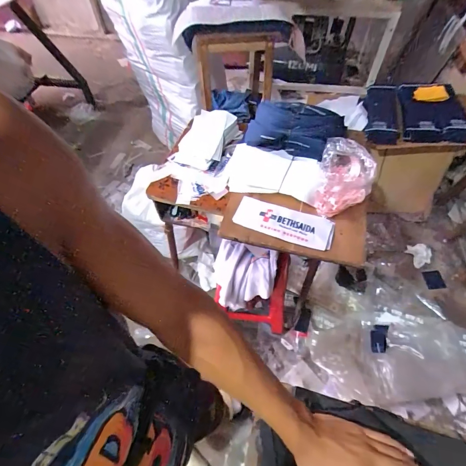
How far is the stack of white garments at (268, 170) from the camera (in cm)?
93.2
